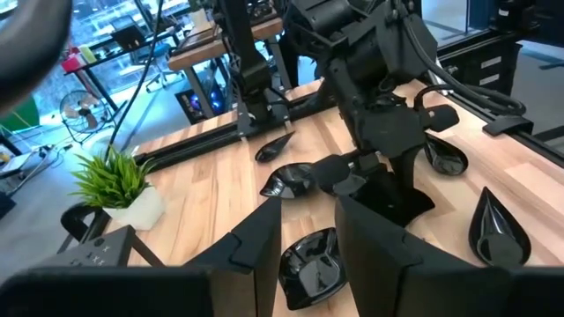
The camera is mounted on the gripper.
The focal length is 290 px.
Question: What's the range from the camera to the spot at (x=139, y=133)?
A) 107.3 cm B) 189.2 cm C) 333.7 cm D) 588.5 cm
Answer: C)

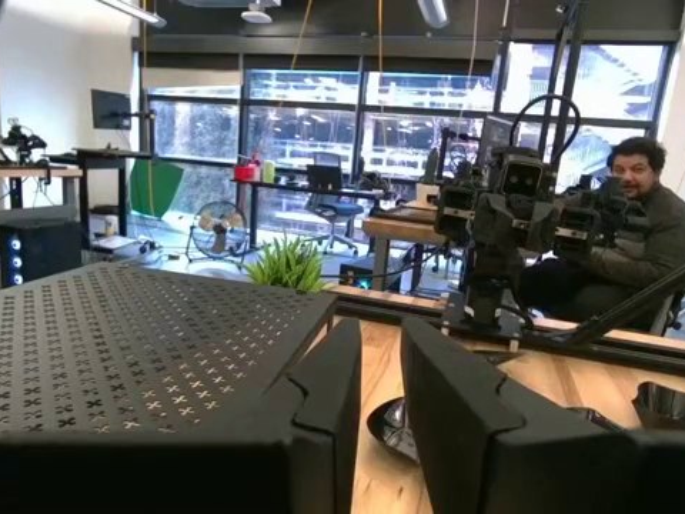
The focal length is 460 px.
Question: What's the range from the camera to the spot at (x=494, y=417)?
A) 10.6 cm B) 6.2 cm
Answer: B)

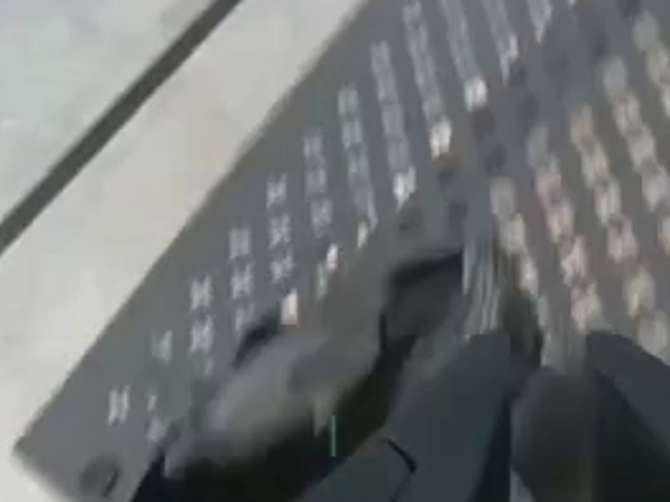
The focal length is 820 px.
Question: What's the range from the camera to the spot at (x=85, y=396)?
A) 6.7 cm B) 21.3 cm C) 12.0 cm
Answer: B)

